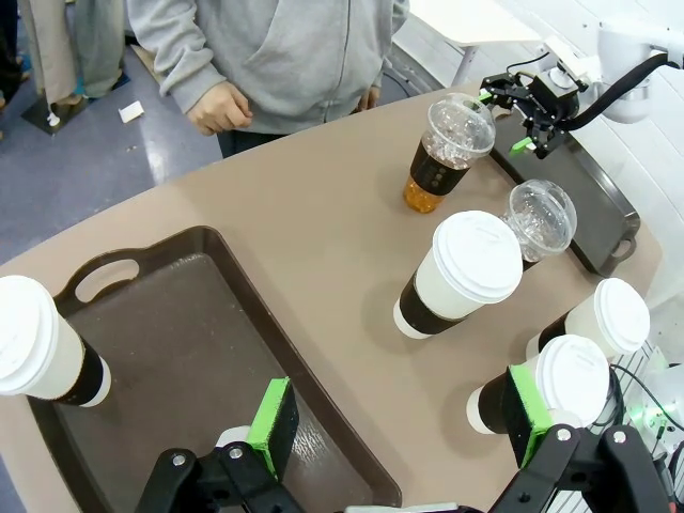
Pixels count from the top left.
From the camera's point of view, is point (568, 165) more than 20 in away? Yes.
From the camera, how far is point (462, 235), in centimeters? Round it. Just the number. 33
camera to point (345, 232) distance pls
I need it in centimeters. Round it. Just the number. 51
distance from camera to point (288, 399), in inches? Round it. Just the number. 5
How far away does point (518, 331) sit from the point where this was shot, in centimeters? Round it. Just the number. 50
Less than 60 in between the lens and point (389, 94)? No.
